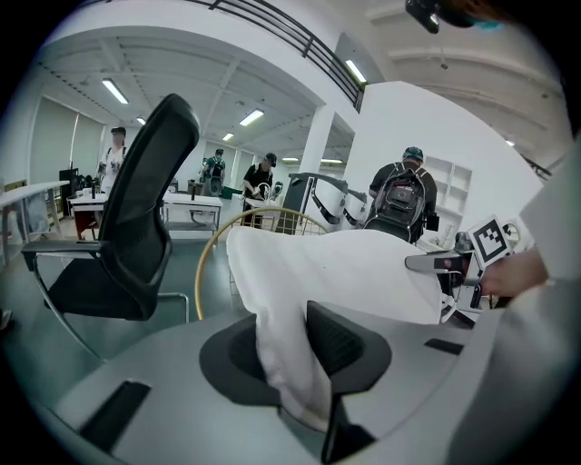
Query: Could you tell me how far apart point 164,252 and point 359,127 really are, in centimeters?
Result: 332.5 centimeters
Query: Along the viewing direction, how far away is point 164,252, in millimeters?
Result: 467 millimeters
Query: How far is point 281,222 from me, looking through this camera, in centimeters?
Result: 171.1 centimeters
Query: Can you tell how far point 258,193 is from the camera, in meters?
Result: 2.348 meters
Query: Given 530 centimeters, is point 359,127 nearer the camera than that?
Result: yes
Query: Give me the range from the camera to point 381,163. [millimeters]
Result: 1890 millimeters
